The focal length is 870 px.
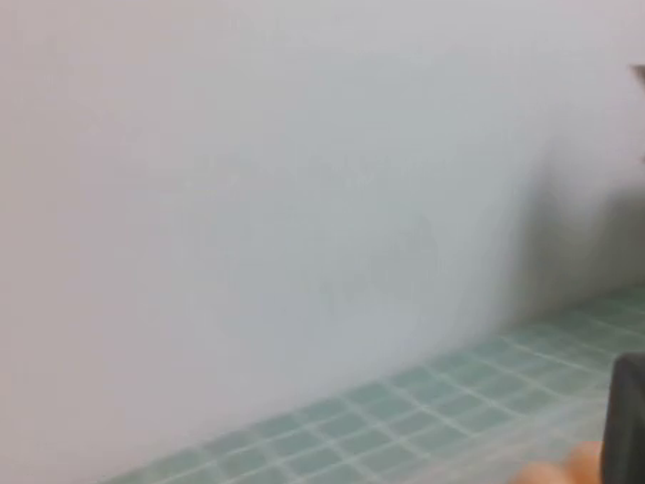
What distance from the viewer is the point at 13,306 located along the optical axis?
0.659m

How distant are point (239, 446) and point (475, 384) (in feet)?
0.702

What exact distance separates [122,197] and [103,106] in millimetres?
71

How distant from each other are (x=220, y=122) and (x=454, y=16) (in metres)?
0.242

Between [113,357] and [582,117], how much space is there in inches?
20.09

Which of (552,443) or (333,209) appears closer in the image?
(552,443)

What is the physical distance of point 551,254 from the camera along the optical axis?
884 millimetres

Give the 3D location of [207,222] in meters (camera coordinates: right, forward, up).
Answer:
(-0.094, 0.711, 0.016)

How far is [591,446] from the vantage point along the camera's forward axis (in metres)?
0.539

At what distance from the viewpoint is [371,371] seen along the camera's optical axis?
31.83 inches

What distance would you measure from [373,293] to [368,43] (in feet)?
0.736

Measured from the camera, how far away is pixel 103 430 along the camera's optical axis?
2.316ft

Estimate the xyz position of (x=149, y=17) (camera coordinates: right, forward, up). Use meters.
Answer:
(-0.131, 0.663, 0.170)

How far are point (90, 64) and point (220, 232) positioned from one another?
0.540 ft

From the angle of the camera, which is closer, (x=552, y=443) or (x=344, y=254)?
(x=552, y=443)

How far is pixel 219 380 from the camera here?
2.434 feet

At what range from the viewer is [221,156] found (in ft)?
2.320

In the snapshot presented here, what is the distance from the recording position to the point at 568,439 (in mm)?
552

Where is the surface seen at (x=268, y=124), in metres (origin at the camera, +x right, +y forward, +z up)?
(-0.044, 0.720, 0.097)

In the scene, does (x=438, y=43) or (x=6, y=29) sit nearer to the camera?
(x=6, y=29)

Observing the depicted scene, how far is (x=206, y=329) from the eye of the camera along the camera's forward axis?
0.728 meters
